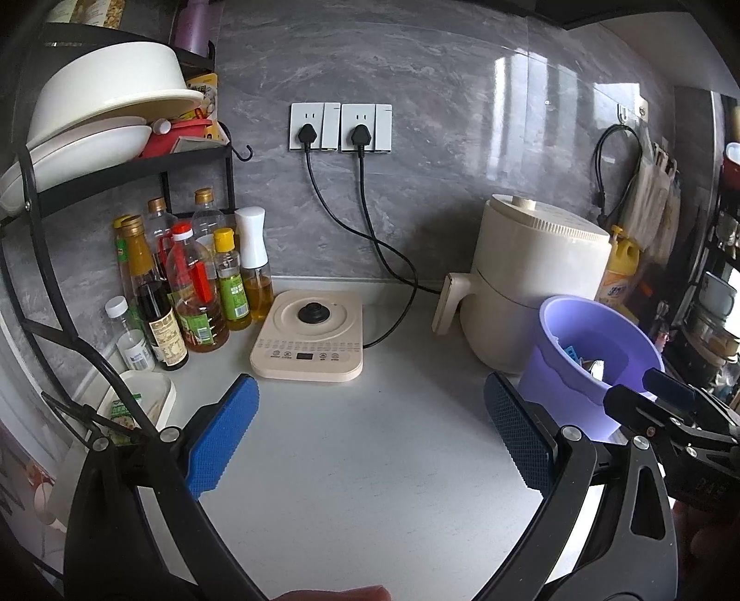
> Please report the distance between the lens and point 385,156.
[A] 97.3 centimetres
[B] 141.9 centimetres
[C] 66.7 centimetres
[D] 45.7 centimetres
D
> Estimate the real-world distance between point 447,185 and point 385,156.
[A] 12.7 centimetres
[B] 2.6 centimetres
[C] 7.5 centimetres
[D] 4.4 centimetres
A
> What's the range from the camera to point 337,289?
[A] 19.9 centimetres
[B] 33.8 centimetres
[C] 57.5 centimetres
C
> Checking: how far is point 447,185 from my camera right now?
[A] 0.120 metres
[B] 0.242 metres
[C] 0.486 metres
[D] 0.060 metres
C
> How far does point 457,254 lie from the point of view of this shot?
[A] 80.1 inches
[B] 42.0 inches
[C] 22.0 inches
C
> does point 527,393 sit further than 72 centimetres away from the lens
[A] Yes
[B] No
B
